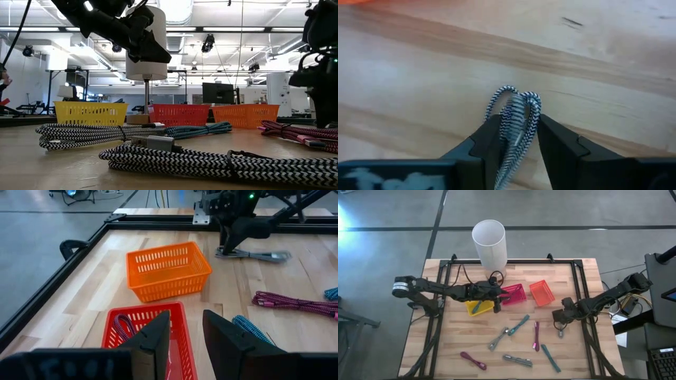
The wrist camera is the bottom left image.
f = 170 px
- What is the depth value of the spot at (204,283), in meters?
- The camera is 0.332 meters from the spot at (204,283).
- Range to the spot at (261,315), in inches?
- Roughly 11.8 inches from the viewpoint.
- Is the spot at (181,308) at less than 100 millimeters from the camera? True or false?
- false
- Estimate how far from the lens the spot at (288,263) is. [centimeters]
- Maybe 39.3 centimeters.
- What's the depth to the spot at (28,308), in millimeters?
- That's 319 millimeters.
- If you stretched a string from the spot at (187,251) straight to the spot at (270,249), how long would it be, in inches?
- I'd say 8.6 inches.
